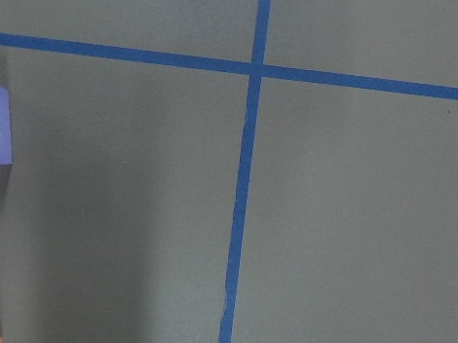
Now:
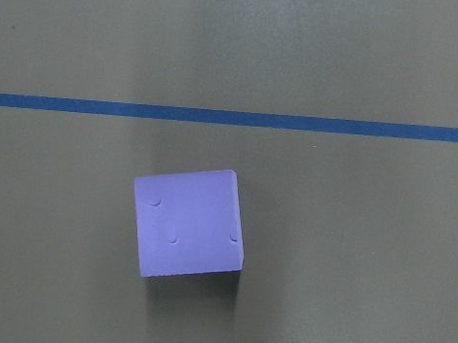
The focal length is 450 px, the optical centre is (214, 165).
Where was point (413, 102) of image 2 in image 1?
[165, 34]
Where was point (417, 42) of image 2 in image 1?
out of view
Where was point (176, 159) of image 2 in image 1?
out of view
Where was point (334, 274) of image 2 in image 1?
[91, 180]
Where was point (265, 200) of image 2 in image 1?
[34, 114]
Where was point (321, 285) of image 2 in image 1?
[79, 190]
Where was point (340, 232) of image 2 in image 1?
[98, 144]
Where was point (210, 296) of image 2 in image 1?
out of view
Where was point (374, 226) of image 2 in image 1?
[127, 139]
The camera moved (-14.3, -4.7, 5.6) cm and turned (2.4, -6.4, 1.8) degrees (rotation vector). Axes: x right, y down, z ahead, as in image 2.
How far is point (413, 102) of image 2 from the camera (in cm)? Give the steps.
In image 1: (165, 34)
Lens distortion: small
Corrected for the turn = (165, 34) rotated by (-2.4, 6.4, -1.8) degrees = (212, 56)
Parallax in x = 212 - 413 = -201 px
Pixels from centre = 212 - 214 = -2 px
Depth = (focal length * move right - pixels from centre * move ahead) / parallax = (450 * (-14.3) - (-2) * 5.6) / (-201) = (-6435 - (-11.2)) / (-201) = -6423.8 / (-201) = 32.0 cm
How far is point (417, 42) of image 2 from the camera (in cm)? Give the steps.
In image 1: out of view, so can't triangulate
Depth by eye: about 32.3 cm
